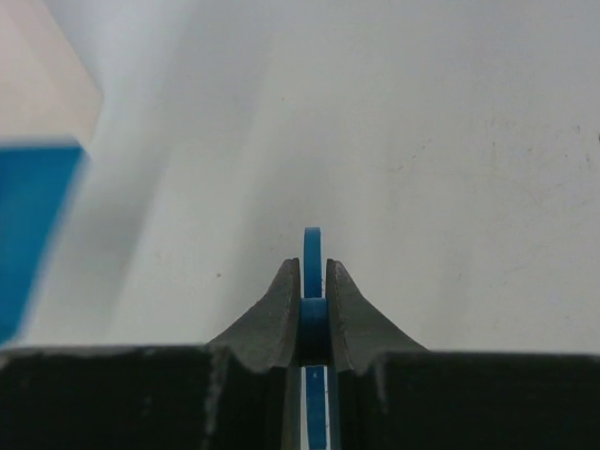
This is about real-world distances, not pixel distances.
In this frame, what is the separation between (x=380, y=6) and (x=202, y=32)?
232 mm

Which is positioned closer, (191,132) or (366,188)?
(366,188)

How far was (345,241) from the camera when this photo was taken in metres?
0.420

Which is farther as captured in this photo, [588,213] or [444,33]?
[444,33]

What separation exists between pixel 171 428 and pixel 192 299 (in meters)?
0.404

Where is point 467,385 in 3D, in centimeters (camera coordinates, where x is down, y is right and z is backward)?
(1.2, 1.3, -3.3)

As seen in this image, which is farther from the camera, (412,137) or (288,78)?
(288,78)

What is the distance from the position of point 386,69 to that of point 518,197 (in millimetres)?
209

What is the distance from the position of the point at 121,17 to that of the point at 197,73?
6.66 inches

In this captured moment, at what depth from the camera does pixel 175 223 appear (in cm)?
45.7

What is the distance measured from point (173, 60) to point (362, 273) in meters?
0.366

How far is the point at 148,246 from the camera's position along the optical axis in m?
0.451

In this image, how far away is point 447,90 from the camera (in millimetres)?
471

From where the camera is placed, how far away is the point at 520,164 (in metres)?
0.423

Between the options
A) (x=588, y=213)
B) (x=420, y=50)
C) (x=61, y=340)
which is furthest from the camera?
(x=420, y=50)

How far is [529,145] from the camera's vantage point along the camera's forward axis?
1.410ft

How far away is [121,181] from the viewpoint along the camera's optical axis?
1.607 feet

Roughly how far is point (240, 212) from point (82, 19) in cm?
39.9

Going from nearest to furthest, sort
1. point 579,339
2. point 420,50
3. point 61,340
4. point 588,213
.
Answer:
point 579,339 → point 588,213 → point 61,340 → point 420,50

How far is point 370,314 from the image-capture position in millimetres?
96

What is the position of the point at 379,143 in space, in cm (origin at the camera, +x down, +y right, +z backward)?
(-8.7, 8.5, -45.7)

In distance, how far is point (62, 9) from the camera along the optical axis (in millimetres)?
625

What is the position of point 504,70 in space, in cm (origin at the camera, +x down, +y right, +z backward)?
(-17.3, 22.9, -47.1)
